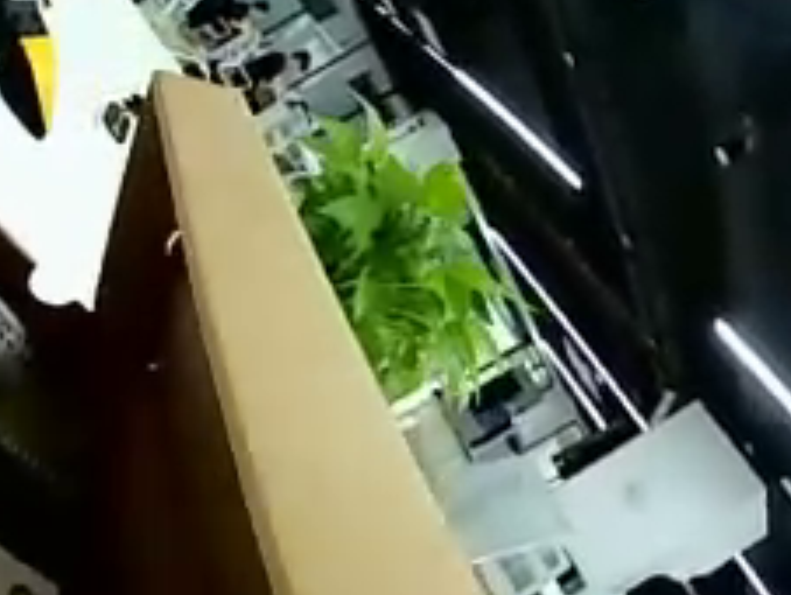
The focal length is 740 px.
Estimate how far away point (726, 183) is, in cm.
350.1
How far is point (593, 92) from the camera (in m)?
4.32
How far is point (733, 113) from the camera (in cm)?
307.7
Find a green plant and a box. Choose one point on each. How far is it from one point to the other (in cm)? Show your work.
Green plant: at (386, 225), depth: about 79.2 cm
Box: at (295, 460), depth: about 13.7 cm
Gap in the image plane: about 15.8 cm
Depth gap = 79.2 - 13.7 = 65.5 cm
Distance = sqrt(gap in the image plane^2 + depth gap^2) = sqrt(15.8^2 + 65.5^2) = 67.4 cm
